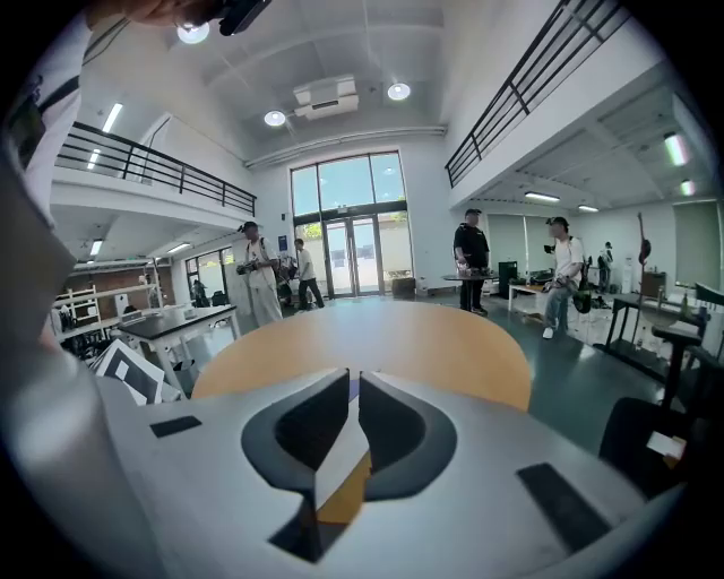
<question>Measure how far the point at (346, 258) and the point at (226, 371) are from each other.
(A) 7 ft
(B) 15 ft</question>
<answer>(B) 15 ft</answer>
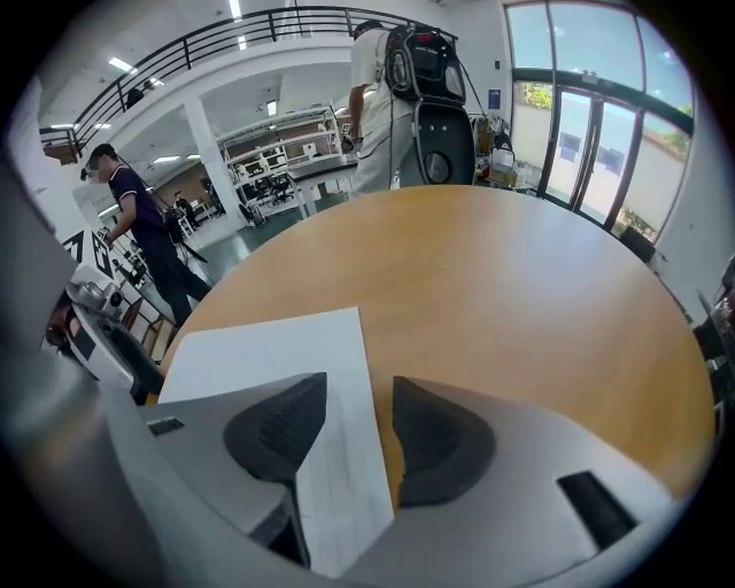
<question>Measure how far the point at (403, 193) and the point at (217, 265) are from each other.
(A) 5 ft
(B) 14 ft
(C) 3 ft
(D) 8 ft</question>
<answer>(D) 8 ft</answer>
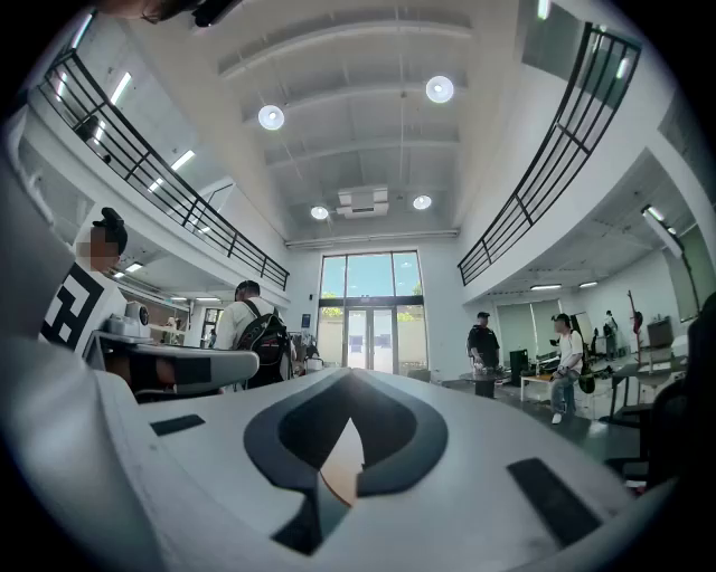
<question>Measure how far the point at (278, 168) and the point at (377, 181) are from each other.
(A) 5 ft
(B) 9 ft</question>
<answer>(B) 9 ft</answer>
